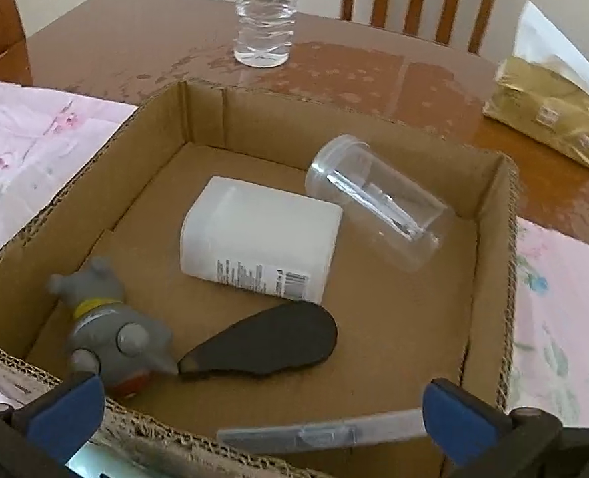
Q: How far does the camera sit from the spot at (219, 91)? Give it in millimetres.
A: 350 millimetres
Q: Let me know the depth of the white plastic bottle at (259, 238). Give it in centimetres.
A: 27.0 centimetres
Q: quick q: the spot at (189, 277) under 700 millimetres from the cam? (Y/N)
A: Y
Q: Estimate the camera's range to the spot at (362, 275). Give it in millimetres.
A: 313 millimetres
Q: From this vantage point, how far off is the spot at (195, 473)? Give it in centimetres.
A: 20.1 centimetres
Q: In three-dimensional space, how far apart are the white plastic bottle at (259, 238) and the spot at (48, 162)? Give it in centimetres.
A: 22.9 centimetres
